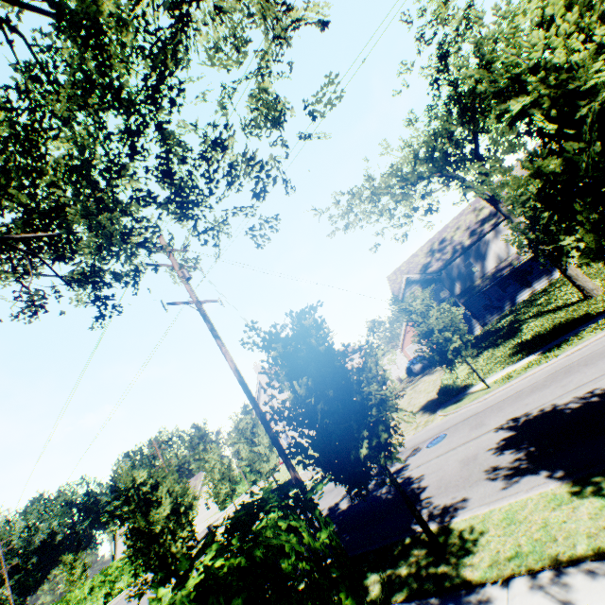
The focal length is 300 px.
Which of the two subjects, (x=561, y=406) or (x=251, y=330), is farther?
(x=561, y=406)

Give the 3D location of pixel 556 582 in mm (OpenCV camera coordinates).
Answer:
(3573, 3945, 4258)

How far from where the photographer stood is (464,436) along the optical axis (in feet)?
38.4

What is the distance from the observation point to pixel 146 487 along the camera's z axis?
13.5 metres

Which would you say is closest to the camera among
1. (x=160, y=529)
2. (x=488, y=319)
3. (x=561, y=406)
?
(x=561, y=406)

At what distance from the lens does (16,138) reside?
104 inches

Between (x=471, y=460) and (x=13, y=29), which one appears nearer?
(x=13, y=29)

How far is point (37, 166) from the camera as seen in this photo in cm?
519

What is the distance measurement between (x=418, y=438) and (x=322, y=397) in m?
11.4

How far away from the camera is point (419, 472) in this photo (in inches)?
447

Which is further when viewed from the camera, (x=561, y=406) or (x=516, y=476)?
(x=561, y=406)

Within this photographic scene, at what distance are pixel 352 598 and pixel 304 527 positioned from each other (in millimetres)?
904

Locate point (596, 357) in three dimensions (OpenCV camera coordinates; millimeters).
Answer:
(10191, 1914, 10469)

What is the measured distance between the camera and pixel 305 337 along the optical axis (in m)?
7.29

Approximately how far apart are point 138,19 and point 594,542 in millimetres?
11146

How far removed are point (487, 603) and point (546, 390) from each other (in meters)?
8.44

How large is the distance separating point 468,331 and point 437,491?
23873 millimetres

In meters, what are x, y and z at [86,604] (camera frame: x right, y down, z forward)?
(-24.28, 33.95, 34.00)

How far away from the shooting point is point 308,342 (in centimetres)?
720

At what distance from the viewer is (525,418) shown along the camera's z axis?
978 cm

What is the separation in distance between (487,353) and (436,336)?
8.05m

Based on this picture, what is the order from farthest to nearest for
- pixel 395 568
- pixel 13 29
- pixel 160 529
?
pixel 160 529, pixel 395 568, pixel 13 29

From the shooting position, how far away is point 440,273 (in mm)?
30375
